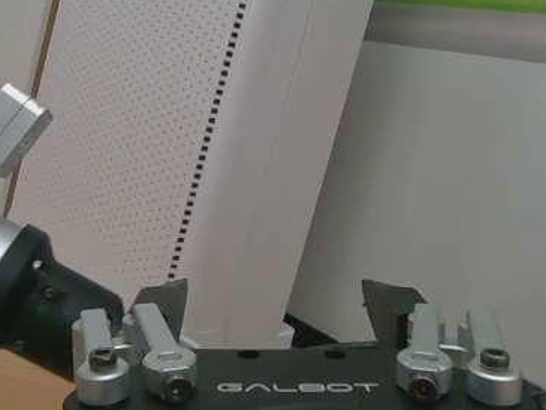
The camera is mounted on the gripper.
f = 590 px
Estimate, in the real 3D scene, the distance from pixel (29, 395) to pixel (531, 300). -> 0.815 m.
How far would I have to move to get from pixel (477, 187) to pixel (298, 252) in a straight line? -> 0.350 m.
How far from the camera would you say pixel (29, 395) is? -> 0.850 m.
